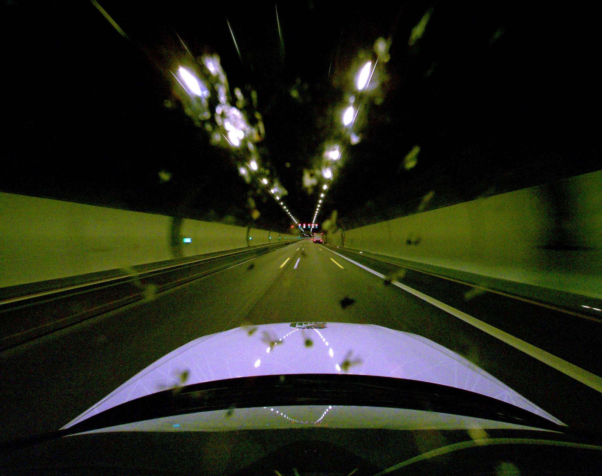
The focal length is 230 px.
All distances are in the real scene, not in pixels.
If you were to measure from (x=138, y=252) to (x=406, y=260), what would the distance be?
16344 mm

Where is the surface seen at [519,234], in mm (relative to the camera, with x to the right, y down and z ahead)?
(7136, -64, 7497)

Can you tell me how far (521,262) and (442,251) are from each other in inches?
173

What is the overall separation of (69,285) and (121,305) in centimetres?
442

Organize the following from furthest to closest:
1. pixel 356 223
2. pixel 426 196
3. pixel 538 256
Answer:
1. pixel 356 223
2. pixel 426 196
3. pixel 538 256

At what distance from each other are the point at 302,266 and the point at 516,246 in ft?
28.9

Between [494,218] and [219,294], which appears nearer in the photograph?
[219,294]

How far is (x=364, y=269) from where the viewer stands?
11507mm

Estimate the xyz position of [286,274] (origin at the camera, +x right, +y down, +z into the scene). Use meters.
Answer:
(-0.80, 1.59, 9.65)

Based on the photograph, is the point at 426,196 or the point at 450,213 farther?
the point at 426,196

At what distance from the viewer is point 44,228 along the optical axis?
8.37 metres

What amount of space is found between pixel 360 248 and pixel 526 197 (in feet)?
74.0

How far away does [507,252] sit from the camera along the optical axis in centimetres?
789

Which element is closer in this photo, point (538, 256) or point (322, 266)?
point (538, 256)

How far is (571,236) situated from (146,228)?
18307mm

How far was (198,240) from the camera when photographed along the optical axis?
20130 mm

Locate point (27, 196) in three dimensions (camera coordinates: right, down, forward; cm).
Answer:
(-949, -135, 769)

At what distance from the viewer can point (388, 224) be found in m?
19.3

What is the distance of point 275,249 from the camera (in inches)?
1182

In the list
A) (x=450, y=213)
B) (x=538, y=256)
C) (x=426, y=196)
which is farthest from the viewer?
(x=426, y=196)

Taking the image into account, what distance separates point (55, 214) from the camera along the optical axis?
869 centimetres

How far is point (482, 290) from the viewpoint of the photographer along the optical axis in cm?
642

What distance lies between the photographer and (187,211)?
1739 cm
